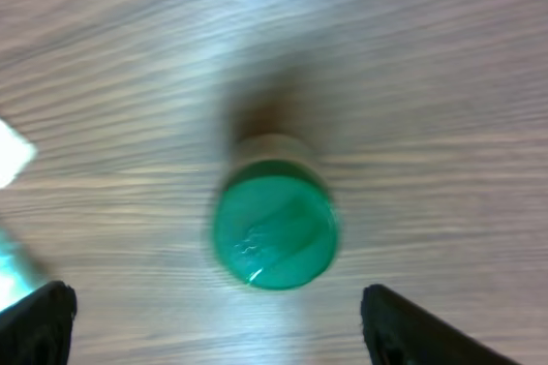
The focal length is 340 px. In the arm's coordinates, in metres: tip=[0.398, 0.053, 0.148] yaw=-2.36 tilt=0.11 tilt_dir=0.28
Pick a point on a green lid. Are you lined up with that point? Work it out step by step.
Green lid: at (275, 232)
Where the gripper would land: (240, 196)
Error right in the picture ~ 0.017 m
Error up in the picture ~ -0.017 m
Picture right, in the arm's axes = (cos(yaw), sin(yaw)) = (cos(-2.36), sin(-2.36)) = (-0.710, -0.704)
Picture up, in the arm's axes = (-sin(yaw), cos(yaw)) = (0.704, -0.710)
Move = error right * picture right + error up * picture up = 0.017 * (-0.710, -0.704) + (-0.017) * (0.704, -0.710) = (-0.024, 0.000) m
Goal = tip + move = (0.398, 0.053) + (-0.024, 0.000) = (0.374, 0.053) m
Length of the move = sqrt((-0.024)**2 + 0.000**2) = 0.024 m
Lined up (within 0.02 m)? 0.024 >= 0.02, so no
